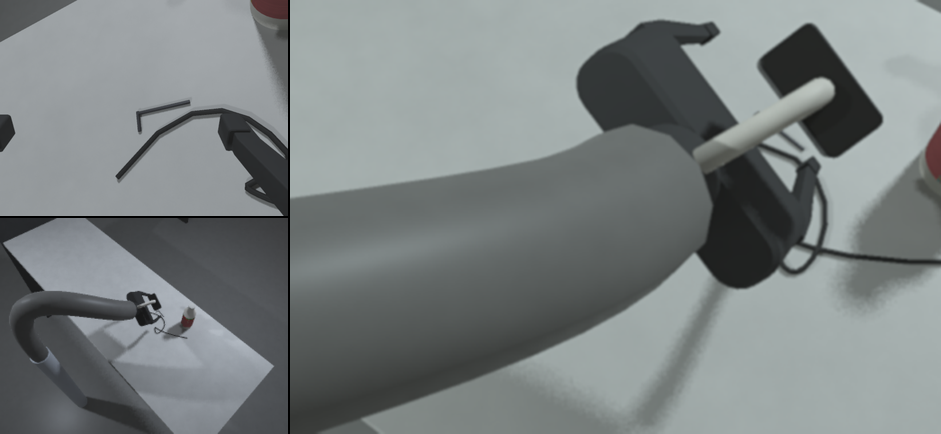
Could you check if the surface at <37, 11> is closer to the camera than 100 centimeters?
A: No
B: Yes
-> A
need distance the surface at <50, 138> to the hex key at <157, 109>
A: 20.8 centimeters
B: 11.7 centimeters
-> B
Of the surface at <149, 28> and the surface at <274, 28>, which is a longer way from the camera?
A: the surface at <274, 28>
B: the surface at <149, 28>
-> B
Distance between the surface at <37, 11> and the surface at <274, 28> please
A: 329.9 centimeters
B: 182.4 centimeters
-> B
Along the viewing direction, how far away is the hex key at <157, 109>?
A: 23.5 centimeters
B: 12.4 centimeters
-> A
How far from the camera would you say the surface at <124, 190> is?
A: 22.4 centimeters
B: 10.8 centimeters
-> A
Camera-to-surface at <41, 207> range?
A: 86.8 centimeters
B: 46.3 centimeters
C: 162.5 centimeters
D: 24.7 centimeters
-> D
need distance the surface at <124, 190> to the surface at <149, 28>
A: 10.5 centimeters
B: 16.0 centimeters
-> B
